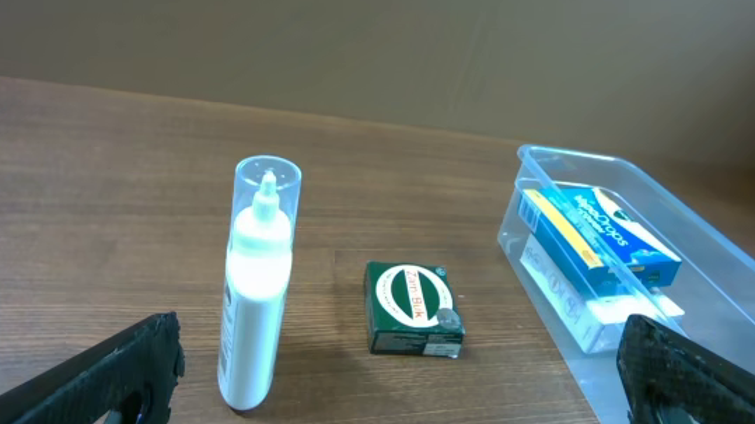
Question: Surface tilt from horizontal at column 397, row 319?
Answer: 11°

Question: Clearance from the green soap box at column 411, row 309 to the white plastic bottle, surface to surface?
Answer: 64mm

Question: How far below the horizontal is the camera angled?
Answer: 34°

